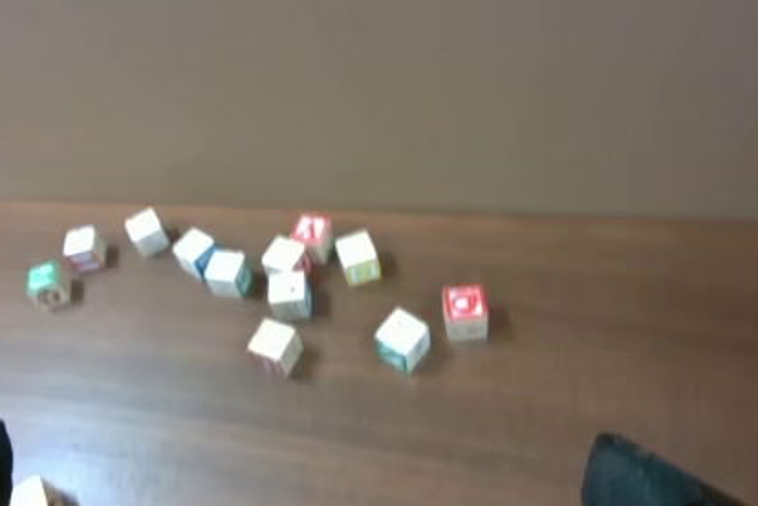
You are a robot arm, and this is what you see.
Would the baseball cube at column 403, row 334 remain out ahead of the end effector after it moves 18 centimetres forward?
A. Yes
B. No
A. Yes

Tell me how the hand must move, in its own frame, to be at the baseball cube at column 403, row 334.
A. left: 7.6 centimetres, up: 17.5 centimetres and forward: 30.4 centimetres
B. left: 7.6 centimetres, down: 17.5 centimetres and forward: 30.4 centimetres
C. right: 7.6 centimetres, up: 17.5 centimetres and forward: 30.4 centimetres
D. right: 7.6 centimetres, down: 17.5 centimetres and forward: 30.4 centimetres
D. right: 7.6 centimetres, down: 17.5 centimetres and forward: 30.4 centimetres

